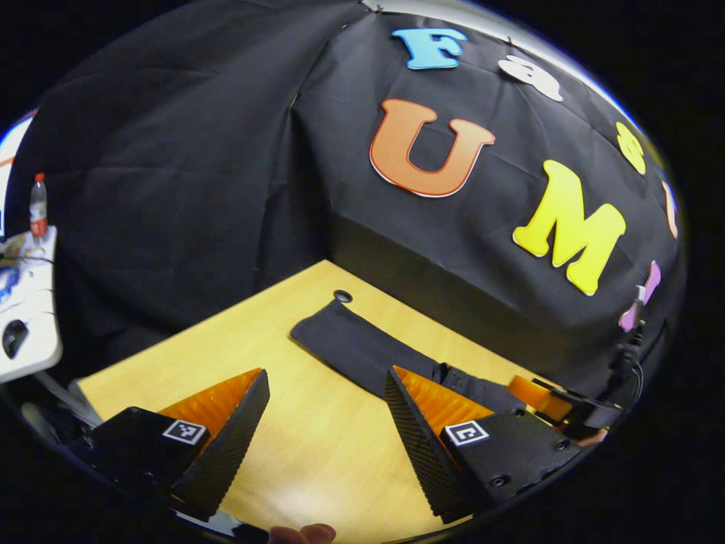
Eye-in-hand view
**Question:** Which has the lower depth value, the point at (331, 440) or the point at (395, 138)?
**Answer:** point at (331, 440)

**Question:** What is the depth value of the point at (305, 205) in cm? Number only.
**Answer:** 75.3

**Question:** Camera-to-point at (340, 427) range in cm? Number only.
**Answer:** 29.9

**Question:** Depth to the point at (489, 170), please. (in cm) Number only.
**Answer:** 53.2

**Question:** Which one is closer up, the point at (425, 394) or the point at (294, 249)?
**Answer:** point at (425, 394)

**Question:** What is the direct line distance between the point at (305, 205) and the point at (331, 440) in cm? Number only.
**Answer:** 73.0

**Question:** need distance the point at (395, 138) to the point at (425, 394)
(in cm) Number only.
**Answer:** 70.6

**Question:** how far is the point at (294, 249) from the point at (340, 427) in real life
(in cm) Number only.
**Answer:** 69.0

